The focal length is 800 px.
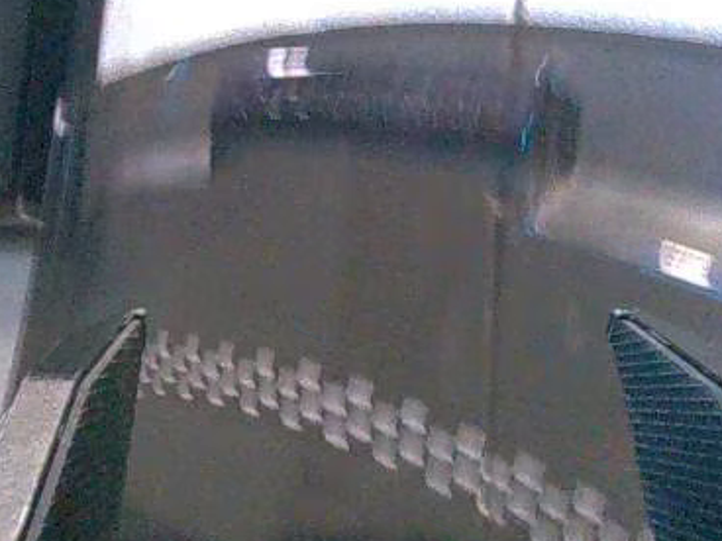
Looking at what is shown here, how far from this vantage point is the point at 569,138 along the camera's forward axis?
25.3 cm

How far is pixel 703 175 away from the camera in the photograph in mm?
232

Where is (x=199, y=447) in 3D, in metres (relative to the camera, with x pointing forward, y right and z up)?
(0.363, -0.075, -0.081)

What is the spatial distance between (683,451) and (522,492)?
179mm

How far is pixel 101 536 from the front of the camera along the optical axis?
0.290 ft

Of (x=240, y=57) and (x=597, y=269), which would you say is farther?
(x=240, y=57)

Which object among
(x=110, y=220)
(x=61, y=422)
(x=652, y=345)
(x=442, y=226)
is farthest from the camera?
(x=110, y=220)

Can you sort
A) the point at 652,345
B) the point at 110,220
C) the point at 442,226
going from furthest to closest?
the point at 110,220 > the point at 442,226 > the point at 652,345

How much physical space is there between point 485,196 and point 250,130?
0.12 m

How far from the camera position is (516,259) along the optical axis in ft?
0.87

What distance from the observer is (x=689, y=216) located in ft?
0.77

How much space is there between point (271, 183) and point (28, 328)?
7.36 inches

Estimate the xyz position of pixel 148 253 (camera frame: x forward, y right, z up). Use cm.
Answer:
(38.2, -10.5, 0.8)

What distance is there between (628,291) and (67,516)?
200mm

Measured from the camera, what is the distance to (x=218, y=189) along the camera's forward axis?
1.157ft

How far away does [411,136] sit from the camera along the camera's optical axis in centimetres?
28.7

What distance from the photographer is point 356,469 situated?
312 millimetres

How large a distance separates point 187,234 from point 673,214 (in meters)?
0.21

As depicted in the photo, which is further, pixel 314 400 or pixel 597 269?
pixel 314 400

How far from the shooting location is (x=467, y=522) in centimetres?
28.3

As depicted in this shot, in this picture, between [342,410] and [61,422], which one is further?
[342,410]

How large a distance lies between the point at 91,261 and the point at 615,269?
27.1 cm

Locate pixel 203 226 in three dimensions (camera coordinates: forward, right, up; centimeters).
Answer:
(35.9, -7.3, 2.0)
